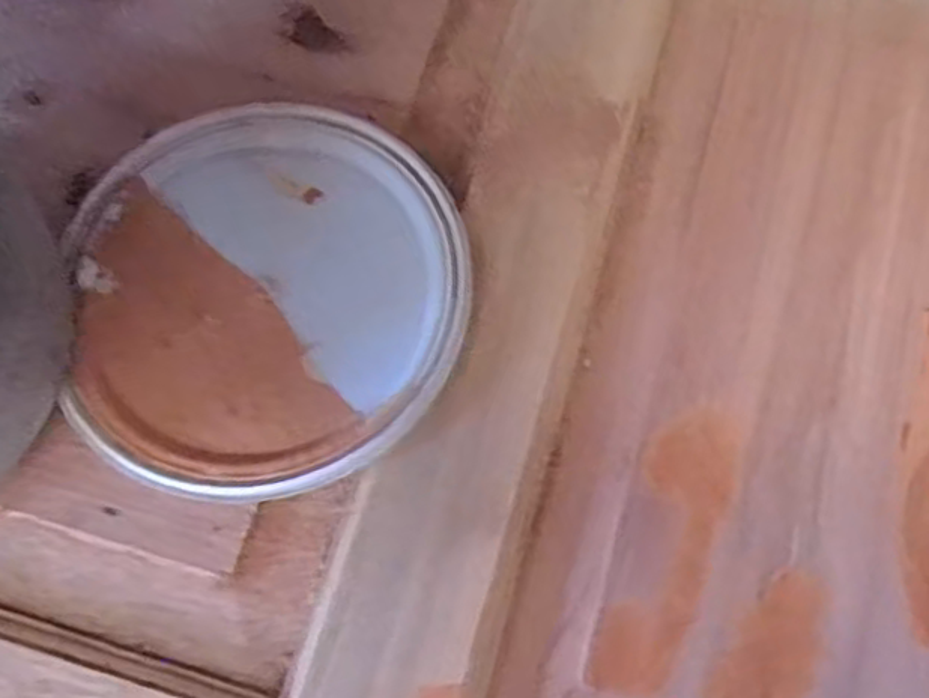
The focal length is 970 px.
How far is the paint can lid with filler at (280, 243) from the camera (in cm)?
41.4
